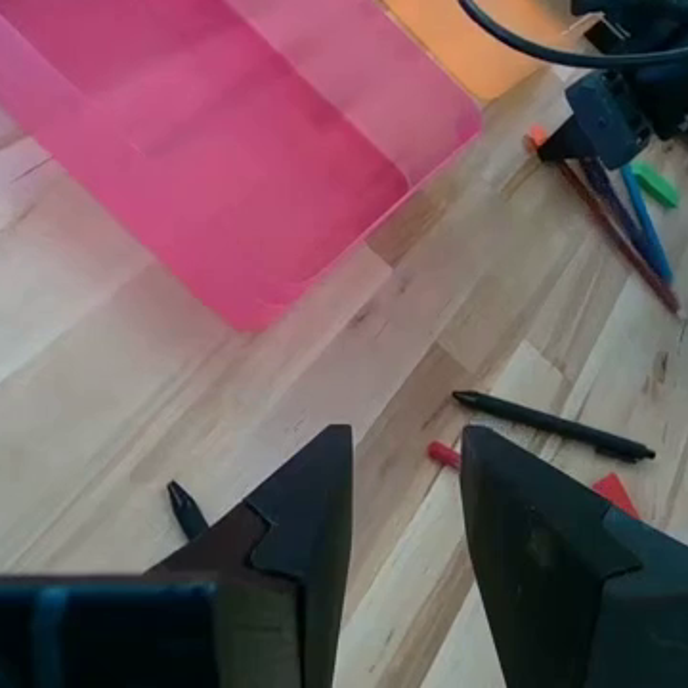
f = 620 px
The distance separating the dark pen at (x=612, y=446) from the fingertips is 300 mm.
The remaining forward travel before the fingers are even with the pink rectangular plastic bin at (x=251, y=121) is 288 mm.
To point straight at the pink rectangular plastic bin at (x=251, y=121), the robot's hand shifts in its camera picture up.
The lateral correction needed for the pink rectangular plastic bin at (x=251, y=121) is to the left.
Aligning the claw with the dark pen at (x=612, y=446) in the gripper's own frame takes 141 mm to the right and 126 mm down.
